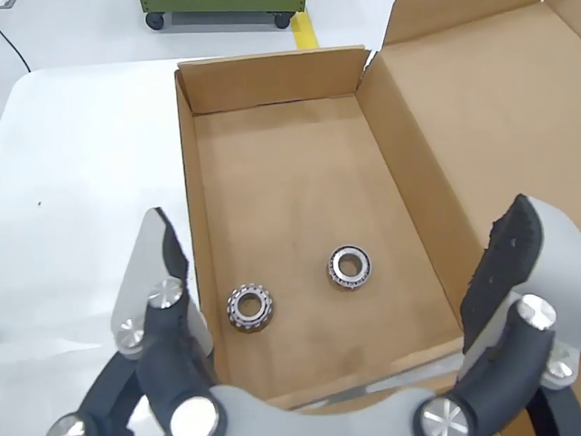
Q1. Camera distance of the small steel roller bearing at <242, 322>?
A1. Approximately 26.1 cm.

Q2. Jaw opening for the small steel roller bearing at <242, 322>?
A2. I'd say 3.7 cm.

